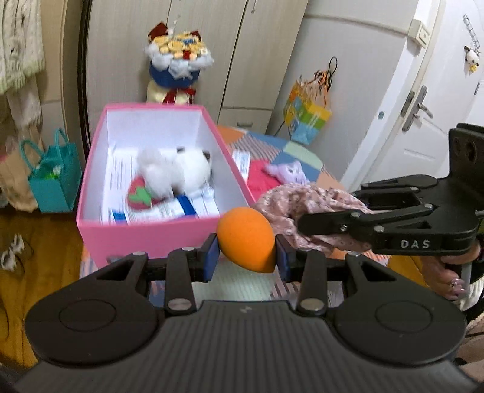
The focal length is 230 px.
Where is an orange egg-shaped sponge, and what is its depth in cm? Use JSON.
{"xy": [244, 232], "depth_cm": 12.9}
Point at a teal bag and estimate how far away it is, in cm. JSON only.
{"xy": [54, 182], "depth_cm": 65.0}
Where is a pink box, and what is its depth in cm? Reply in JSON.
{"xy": [125, 126], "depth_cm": 39.3}
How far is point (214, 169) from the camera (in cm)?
38.6
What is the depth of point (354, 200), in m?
0.171
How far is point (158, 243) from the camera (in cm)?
22.9
